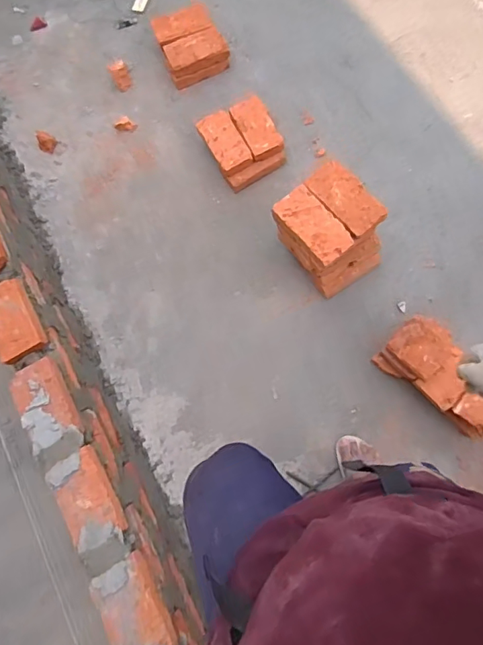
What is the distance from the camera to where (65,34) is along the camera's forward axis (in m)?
1.64

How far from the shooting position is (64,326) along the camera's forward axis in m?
1.40

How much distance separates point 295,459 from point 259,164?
855 millimetres

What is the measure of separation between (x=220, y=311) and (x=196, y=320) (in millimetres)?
76

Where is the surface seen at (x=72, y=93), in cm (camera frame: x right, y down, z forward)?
(-57.2, -78.5, 161.3)

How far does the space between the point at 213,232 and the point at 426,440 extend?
2.778ft

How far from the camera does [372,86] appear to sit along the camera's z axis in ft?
4.86

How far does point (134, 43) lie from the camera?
1593 mm

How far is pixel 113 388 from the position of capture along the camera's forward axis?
1.46 meters

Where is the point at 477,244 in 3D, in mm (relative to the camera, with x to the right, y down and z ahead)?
(726, -239, 1410)

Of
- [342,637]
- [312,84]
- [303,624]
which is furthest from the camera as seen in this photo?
[312,84]

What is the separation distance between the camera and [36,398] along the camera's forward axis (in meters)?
1.18

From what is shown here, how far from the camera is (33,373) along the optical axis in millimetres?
1191

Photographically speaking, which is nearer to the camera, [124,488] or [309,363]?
[124,488]

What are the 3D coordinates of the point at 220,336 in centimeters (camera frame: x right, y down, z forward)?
(-5.5, 3.4, 144.0)

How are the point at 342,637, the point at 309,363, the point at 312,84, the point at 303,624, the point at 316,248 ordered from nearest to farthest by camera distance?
the point at 342,637 → the point at 303,624 → the point at 316,248 → the point at 309,363 → the point at 312,84

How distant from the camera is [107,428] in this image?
1.33m

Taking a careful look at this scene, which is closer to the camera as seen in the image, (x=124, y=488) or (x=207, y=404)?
(x=124, y=488)

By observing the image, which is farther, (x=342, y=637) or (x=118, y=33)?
(x=118, y=33)

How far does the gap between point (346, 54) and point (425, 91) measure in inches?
11.64

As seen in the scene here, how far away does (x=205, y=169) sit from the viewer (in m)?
1.52

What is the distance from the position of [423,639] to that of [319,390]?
115.1 cm

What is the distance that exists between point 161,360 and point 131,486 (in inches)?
13.37
